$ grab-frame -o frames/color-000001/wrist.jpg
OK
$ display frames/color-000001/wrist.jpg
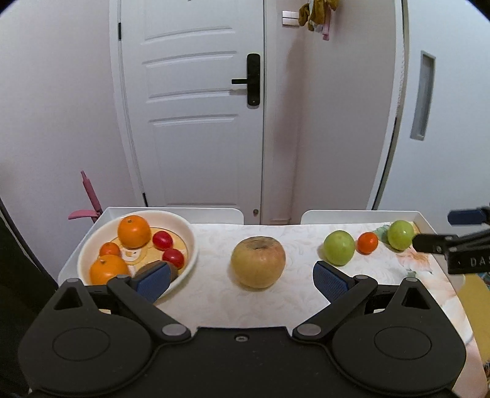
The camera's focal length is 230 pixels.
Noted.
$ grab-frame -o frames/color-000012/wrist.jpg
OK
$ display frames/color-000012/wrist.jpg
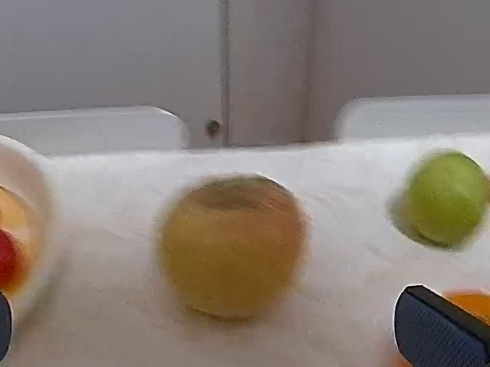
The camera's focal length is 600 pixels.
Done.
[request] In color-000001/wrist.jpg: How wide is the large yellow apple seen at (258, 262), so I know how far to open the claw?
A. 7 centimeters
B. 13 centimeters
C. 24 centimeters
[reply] A. 7 centimeters
